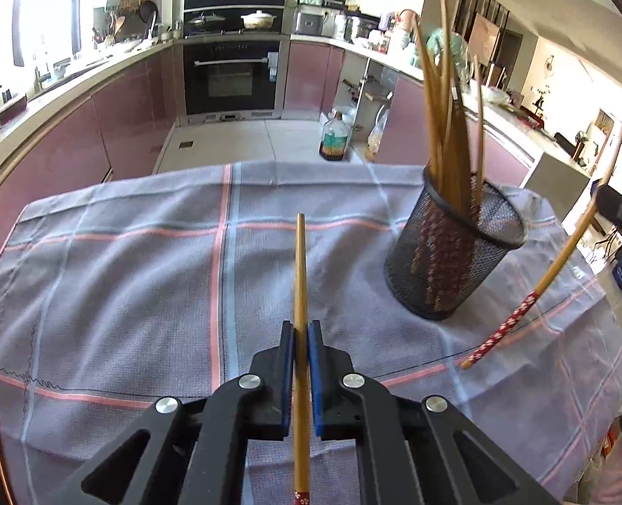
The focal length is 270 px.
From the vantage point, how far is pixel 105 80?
59.4 cm

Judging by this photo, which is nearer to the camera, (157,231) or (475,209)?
(475,209)

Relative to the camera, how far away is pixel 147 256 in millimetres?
192

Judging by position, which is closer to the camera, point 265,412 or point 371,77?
point 265,412

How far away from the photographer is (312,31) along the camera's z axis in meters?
1.621

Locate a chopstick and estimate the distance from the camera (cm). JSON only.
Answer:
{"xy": [300, 293], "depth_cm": 13.8}

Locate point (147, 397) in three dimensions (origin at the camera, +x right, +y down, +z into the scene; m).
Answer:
(-0.100, 0.090, 0.126)

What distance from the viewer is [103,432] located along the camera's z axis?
10.0 centimetres

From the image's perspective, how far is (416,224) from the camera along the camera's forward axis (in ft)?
0.595

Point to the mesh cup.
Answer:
(453,258)

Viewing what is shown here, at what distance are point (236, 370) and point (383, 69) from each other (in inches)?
64.12

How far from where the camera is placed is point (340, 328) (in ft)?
0.604

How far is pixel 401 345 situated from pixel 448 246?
7.9cm

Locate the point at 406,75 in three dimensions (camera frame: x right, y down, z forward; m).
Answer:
(0.450, -0.818, 0.993)

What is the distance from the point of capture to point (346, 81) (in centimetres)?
168.2

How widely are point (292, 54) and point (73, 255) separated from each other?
2160 mm

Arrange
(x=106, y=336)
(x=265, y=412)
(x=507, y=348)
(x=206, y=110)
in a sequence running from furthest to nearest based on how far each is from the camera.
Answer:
(x=206, y=110) > (x=507, y=348) > (x=106, y=336) > (x=265, y=412)

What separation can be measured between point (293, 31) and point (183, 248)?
227.7 cm

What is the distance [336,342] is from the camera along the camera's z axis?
17.7cm

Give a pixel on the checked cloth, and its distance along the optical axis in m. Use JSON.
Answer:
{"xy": [122, 284], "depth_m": 0.172}
